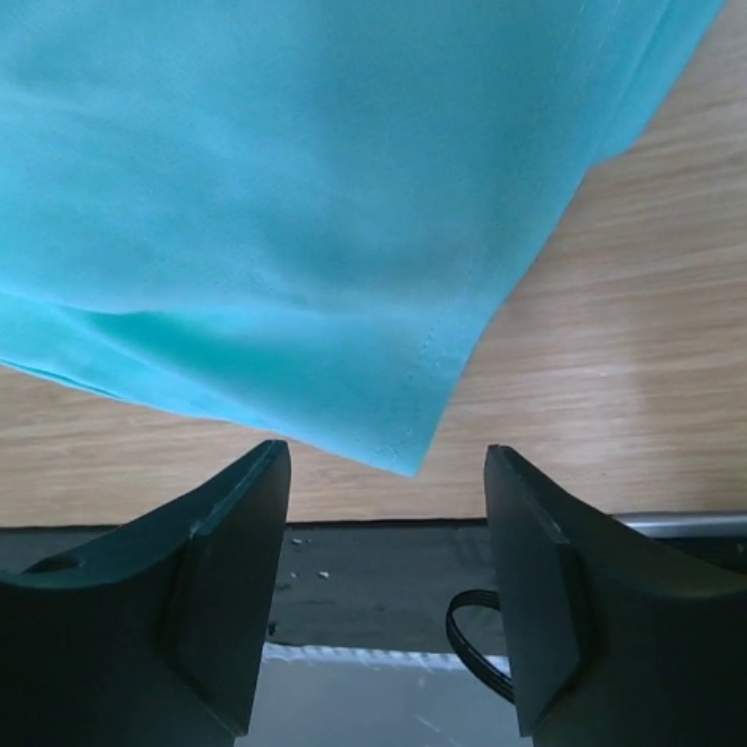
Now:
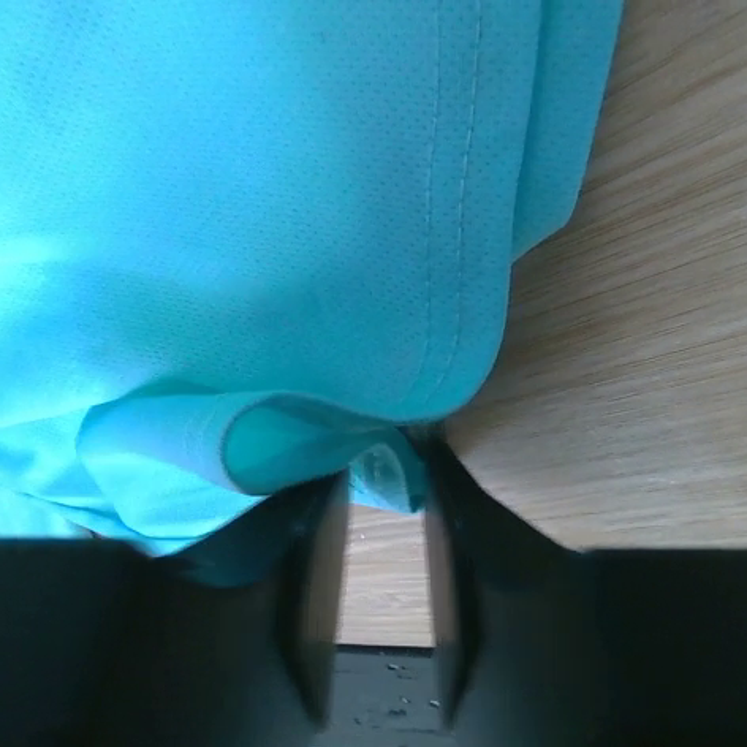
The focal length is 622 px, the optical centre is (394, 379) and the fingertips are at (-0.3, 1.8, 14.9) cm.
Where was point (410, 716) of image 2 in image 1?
[295, 588]
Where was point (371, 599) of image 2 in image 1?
[299, 475]
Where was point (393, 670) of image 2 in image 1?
[295, 544]
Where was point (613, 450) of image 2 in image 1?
[568, 347]
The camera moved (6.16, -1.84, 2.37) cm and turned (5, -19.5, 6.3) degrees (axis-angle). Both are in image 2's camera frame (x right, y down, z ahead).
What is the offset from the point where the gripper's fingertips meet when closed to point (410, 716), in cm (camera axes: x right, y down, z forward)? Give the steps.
Same point in image 1: (295, 588)
Lens distortion: small
Corrected for the turn = (295, 588) rotated by (-5, 19.5, -6.3) degrees = (537, 652)
Parallax in x = 537 - 410 = 127 px
Pixels from centre = 537 - 394 = 143 px
Depth = (focal length * move right - pixels from centre * move ahead) / parallax = (622 * 6.16 - 143 * 2.37) / 127 = (3831.52 - 338.91) / 127 = 3492.61 / 127 = 27.5 cm
Right of the camera = (x - centre x) * depth / focal length = (410 - 394) * 27.5 / 622 = 0.7 cm
Down from the camera = (y - centre y) * depth / focal length = (716 - 379) * 27.5 / 622 = 14.9 cm
Offset = (right, down, depth) - fingertips = (0.7, 14.9, 27.5) - (-0.3, 1.8, 14.9) = (1.0, 13.1, 12.6) cm
Between the fingers? no
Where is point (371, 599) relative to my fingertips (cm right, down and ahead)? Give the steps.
Same point in image 1: (299, 475)
Lens distortion: small
Corrected for the turn = (299, 475) rotated by (-5, 19.5, -6.3) degrees = (527, 531)
Parallax in x = 527 - 371 = 156 px
Pixels from centre = 527 - 394 = 133 px
Depth = (focal length * move right - pixels from centre * move ahead) / parallax = (622 * 6.16 - 133 * 2.37) / 156 = (3831.52 - 315.21) / 156 = 3516.31 / 156 = 22.5 cm
Right of the camera = (x - centre x) * depth / focal length = (371 - 394) * 22.5 / 622 = -0.8 cm
Down from the camera = (y - centre y) * depth / focal length = (599 - 379) * 22.5 / 622 = 8.0 cm
Offset = (right, down, depth) - fingertips = (-0.8, 8.0, 22.5) - (-0.3, 1.8, 14.9) = (-0.5, 6.2, 7.6) cm
Between the fingers? no
